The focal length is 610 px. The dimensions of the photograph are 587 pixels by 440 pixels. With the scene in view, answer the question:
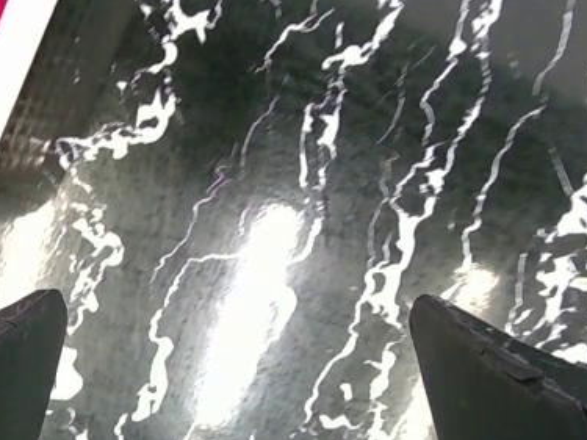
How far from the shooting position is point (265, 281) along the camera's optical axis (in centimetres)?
33.4

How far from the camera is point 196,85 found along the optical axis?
0.306 meters

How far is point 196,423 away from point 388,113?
203mm

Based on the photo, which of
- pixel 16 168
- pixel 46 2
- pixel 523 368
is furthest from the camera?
pixel 16 168

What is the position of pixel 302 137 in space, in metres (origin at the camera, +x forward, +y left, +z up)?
(0.321, -0.004, 0.043)

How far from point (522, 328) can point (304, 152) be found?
0.551 feet

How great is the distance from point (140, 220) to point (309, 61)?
119 mm

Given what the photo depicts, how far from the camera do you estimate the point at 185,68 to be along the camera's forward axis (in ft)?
0.995

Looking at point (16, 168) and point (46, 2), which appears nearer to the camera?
point (46, 2)

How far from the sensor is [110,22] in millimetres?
293

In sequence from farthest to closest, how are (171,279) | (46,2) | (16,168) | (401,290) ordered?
(401,290), (171,279), (16,168), (46,2)

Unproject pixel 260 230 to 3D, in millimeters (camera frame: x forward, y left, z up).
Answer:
(328, 18, -6)

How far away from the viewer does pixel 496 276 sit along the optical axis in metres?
0.357

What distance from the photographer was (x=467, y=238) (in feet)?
1.145

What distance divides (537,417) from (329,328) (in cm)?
25.7

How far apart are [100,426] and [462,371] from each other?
0.891ft

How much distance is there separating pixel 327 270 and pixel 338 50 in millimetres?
116

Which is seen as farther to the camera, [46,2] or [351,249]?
[351,249]

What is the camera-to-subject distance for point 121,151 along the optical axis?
306 mm

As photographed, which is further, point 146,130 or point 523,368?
point 146,130

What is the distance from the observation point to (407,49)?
0.321 m

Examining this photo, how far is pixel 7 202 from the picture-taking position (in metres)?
0.301

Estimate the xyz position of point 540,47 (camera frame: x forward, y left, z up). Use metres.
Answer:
(0.333, -0.130, 0.091)
